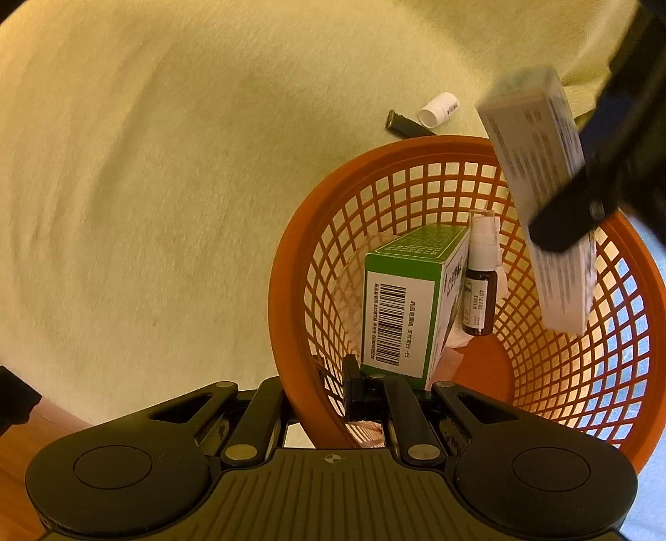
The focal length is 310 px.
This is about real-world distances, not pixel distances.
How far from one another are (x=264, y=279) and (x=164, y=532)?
0.669ft

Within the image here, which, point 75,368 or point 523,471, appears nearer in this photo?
point 523,471

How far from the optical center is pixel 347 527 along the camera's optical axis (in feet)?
0.13

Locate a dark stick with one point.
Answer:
(406, 124)

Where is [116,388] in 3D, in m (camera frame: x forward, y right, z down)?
(0.203, -0.171, 0.078)

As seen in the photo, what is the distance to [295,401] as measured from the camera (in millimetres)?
85

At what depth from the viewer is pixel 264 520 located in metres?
0.04

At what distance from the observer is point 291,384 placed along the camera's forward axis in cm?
8.7

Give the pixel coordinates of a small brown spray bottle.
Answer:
[481, 282]

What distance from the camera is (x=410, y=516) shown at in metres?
0.04

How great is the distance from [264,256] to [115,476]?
19.8cm

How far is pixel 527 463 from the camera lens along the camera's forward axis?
4.7 centimetres

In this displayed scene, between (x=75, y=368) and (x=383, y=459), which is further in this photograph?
(x=75, y=368)

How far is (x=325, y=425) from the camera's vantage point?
8.2 cm

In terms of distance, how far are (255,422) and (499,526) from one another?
56 millimetres

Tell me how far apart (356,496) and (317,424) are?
0.04m

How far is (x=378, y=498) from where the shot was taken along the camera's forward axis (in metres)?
0.04

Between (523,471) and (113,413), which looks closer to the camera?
(523,471)

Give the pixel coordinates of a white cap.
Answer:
[436,110]

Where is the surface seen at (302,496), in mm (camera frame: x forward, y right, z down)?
(45, -4, 34)

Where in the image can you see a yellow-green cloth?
(165,187)

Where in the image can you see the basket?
(291, 299)
